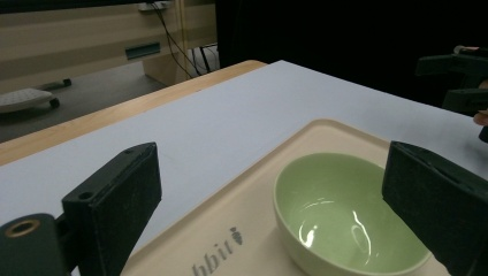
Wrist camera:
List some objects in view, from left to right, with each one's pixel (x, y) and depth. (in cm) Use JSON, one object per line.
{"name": "beige tray", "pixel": [234, 232], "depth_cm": 24.1}
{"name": "green bowl", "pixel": [333, 217], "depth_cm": 25.4}

